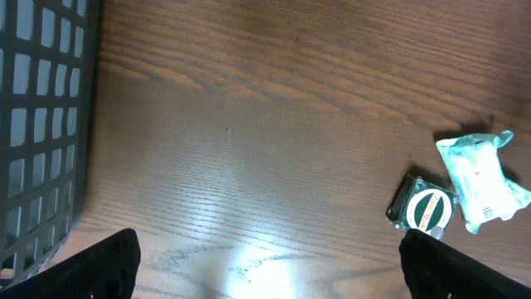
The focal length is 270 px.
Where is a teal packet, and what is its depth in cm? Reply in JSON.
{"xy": [493, 195], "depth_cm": 30.7}
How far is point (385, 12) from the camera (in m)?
0.30
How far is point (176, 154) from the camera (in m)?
0.31
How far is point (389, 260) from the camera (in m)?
0.35
